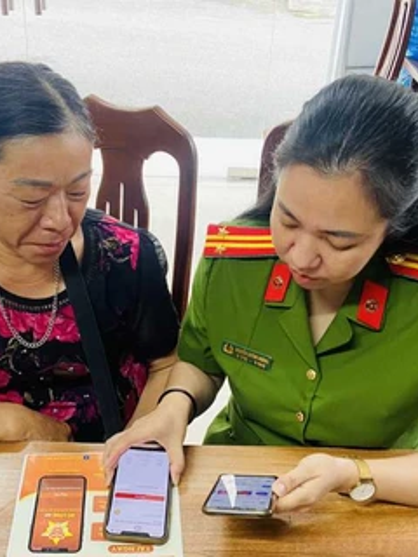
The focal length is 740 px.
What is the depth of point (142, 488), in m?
0.920
